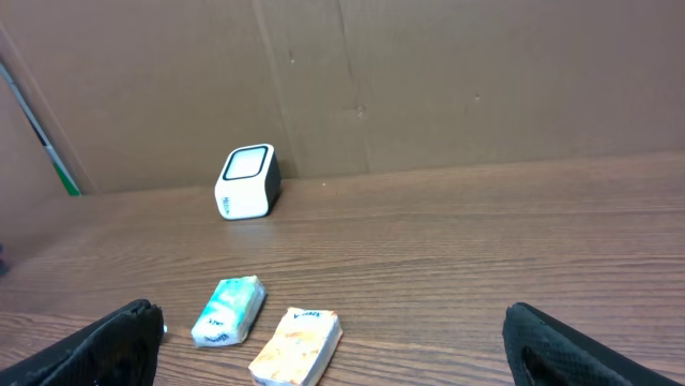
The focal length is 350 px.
How far does pixel (77, 160) sit from pixel (40, 193), in cm? Just the number. 17.5
Tell me the distance between the camera and pixel (77, 160). Use cm. Just the number. 90.6
Is pixel (40, 193) nearer the camera than pixel (262, 309) is? No
What is the depth value of pixel (675, 271), in cm? Just the number. 31.2
For pixel (60, 317) and pixel (299, 87), which is farther from the camera? pixel (299, 87)
Judge whether pixel (348, 224) lies more than 20 centimetres away from the camera. Yes
Taking depth into account, what's the distance between pixel (60, 317) and pixel (675, 271), in cm? Just the number. 67.5
